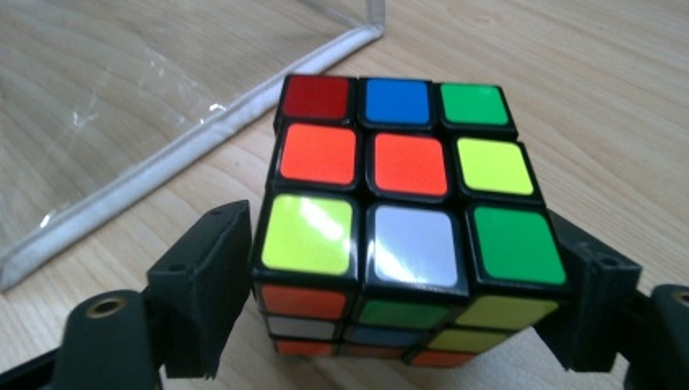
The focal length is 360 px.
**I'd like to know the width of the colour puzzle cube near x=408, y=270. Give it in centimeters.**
5.1 cm

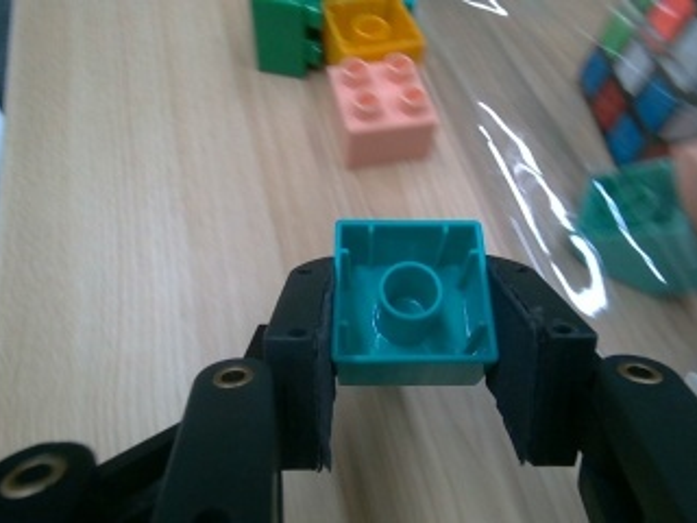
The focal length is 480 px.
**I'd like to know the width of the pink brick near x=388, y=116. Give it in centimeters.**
2.9 cm

